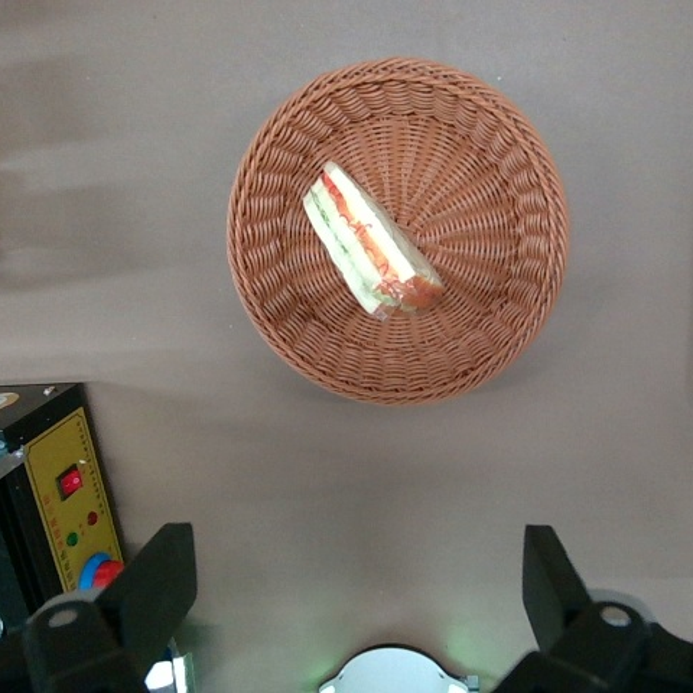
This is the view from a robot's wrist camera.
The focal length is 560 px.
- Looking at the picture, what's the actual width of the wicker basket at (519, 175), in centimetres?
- 29.0 cm or so.
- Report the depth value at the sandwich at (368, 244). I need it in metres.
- Around 0.433 m.
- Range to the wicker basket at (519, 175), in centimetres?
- The wicker basket at (519, 175) sits about 47.9 cm away.
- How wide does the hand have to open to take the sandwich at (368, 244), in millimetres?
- Somewhere near 58 mm.
